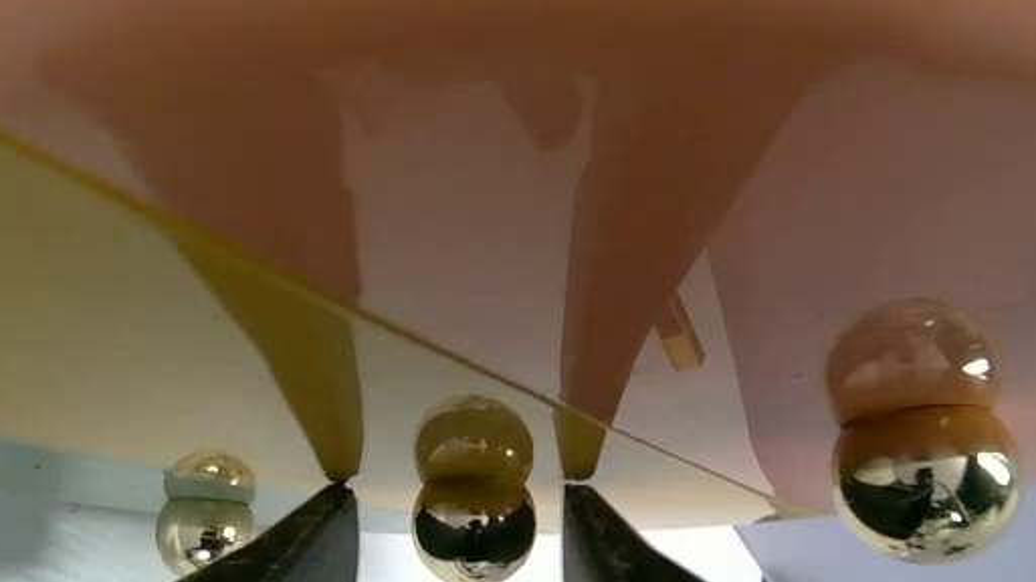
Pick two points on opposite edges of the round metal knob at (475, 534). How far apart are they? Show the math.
Real span ≈ 2.2 cm
Edges: (412, 534), (534, 534)
Span in pixels = 534 - 412 = 122 px
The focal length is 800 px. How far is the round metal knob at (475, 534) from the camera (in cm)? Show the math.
Depth = focal length * real span / span in pixels = 800 * 2.2 / 122 = 14.4 cm
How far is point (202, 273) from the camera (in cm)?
9.4
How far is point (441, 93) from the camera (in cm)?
6.4
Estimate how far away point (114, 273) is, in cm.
9.5
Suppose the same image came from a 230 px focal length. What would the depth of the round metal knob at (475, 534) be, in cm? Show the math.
Depth = focal length * real span / span in pixels = 230 * 2.2 / 122 = 4.1 cm
